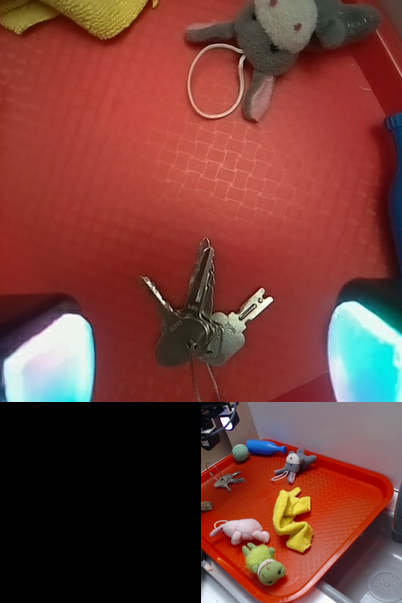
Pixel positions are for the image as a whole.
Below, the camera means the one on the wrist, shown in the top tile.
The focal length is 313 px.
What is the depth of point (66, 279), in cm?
17.5
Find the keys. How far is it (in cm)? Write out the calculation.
Location: (201, 319)
Endpoints: (161, 364), (264, 288)
Apparent size = sqrt((264 - 161)**2 + (364 - 288)**2) = 128 px
True size ~ 6.9 cm
Distance from the camera = focal length * true size / apparent size = 313 * 6.9 / 128 = 16.9 cm
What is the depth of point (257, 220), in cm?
17.0
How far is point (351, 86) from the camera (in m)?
0.169
